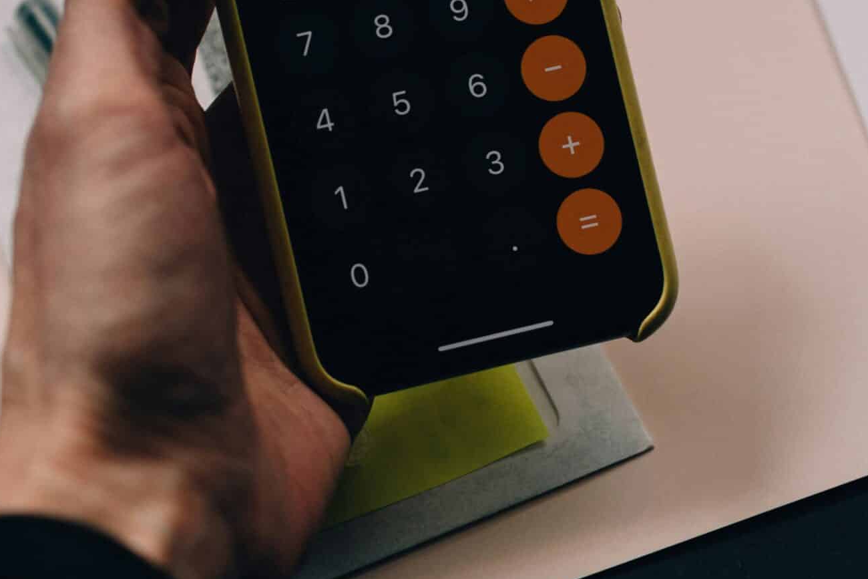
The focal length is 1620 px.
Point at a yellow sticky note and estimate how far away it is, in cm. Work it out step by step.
Position in the image: (435, 439)
Edge pixels: (323, 521), (529, 393)
Apparent size = √((529 - 323)² + (521 - 393)²) = 243 px
Physical size ≈ 4.9 cm
Depth = focal length · physical size / apparent size = 1620 · 4.9 / 243 = 32.7 cm
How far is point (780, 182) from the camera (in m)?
0.351
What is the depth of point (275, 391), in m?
0.310
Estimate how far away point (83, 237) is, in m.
0.277
